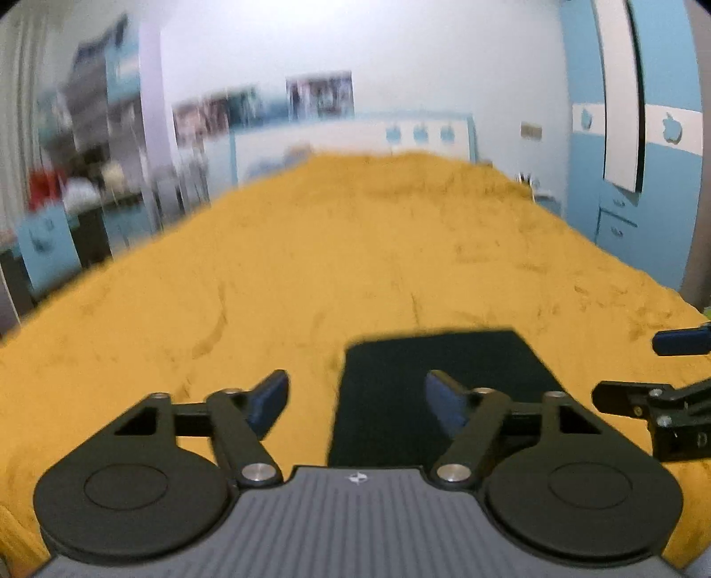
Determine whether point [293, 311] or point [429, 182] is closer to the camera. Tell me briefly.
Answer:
Pretty sure it's point [293, 311].
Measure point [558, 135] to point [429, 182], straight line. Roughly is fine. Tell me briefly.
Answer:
Close to 4 ft.
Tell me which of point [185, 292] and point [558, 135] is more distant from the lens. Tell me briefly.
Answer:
Point [558, 135] is the more distant one.
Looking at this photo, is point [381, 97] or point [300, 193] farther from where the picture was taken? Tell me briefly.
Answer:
Point [381, 97].
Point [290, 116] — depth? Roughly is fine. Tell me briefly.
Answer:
About 6 ft from the camera.
